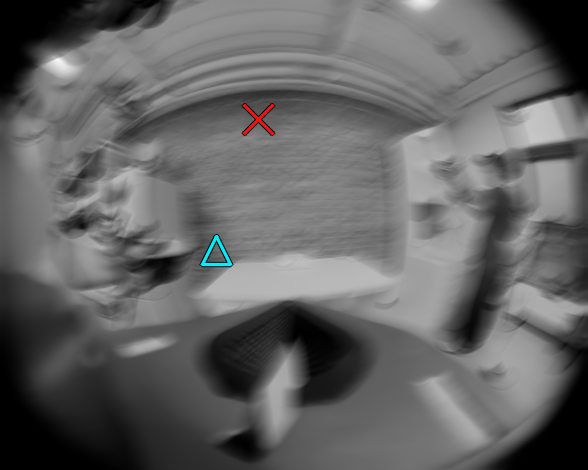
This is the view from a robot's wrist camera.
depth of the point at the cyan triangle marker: 1.23m.
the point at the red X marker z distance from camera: 1.10m.
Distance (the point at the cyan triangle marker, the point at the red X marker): 1.33m.
